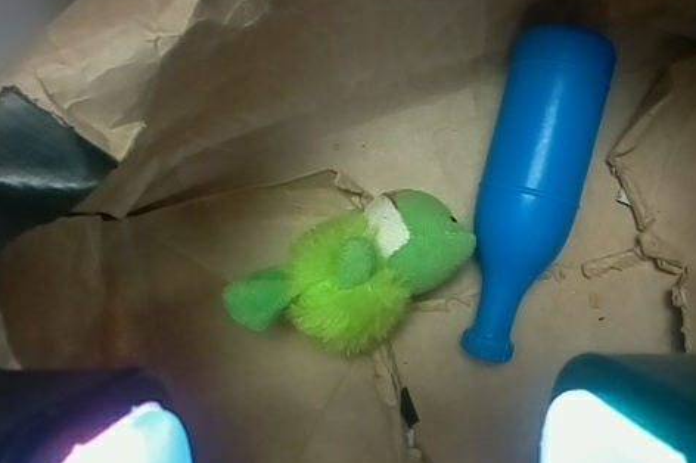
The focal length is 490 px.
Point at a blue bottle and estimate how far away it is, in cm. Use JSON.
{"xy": [562, 64], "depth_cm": 15.3}
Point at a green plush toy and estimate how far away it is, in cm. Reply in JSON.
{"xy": [350, 277], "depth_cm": 14.5}
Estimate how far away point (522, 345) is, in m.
0.178
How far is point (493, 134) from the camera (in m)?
0.181
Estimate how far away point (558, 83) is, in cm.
15.4
